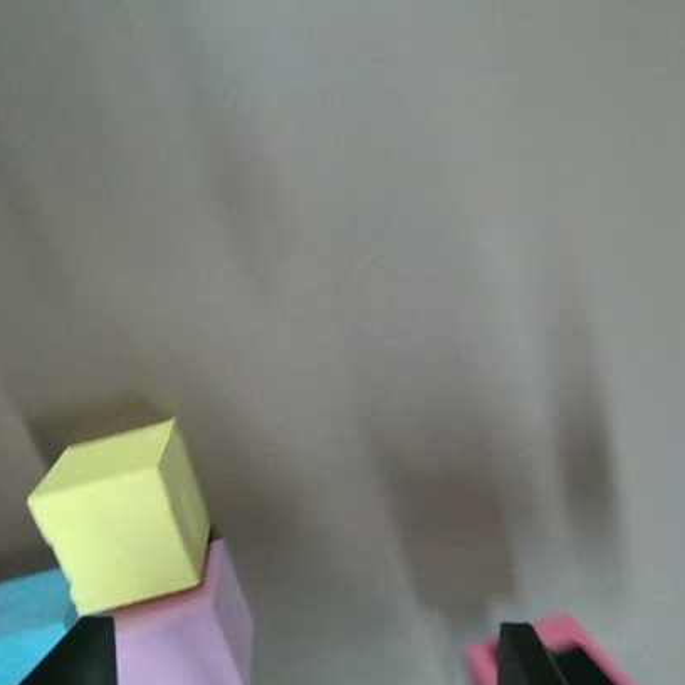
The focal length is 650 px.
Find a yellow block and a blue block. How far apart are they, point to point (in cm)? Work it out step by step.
Yellow block: pixel (118, 511), depth ≈ 28.9 cm
Blue block: pixel (20, 617), depth ≈ 32.0 cm
Difference in the image plane ≈ 8.3 cm
Depth difference = 32.0 - 28.9 = 3.1 cm
Distance = √(difference in the image plane² + depth difference²) = √(8.3² + 3.1²) = 8.9 cm
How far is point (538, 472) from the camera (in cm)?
37.2
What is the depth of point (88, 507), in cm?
28.7
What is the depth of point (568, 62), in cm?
30.6
